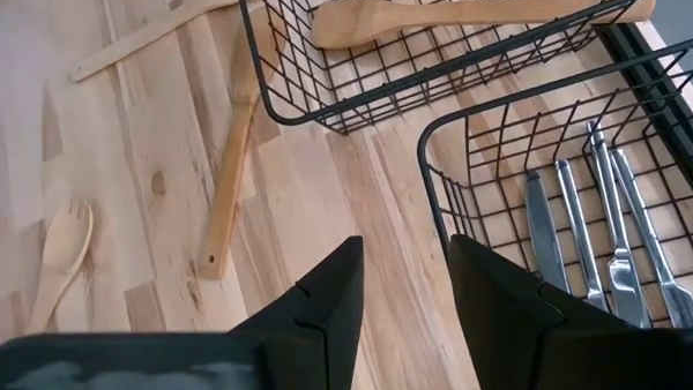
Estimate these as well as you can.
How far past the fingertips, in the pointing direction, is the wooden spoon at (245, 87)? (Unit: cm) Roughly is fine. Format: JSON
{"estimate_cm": 33}
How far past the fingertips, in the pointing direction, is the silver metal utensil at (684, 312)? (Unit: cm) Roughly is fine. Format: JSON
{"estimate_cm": 13}
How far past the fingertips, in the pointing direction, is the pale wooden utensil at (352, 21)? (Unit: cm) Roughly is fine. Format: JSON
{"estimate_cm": 31}
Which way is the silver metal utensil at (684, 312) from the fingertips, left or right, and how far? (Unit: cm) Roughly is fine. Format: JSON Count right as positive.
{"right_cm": 22}
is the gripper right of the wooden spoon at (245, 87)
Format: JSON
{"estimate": true}
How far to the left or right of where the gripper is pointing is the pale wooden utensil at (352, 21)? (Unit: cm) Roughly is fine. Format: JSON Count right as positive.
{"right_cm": -4}
